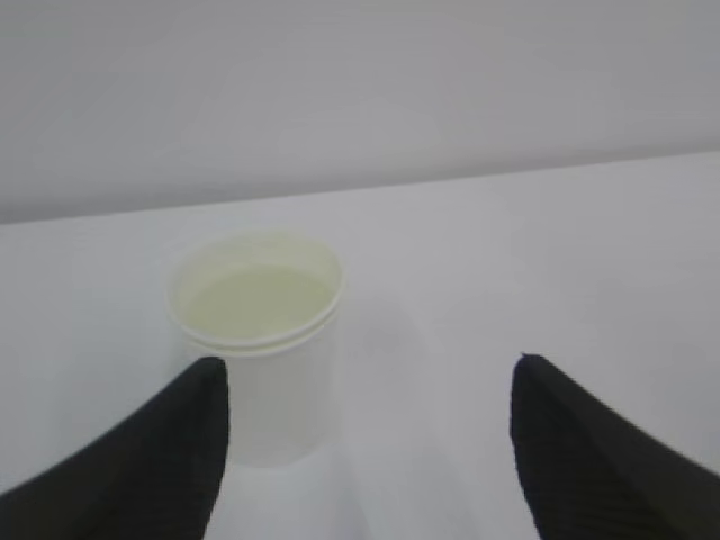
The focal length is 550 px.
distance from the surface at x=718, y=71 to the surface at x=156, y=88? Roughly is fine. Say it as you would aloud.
four hundred eighty millimetres
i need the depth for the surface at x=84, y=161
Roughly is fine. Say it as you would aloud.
four hundred twelve millimetres
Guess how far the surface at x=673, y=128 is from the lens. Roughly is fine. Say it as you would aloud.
five hundred twenty-nine millimetres
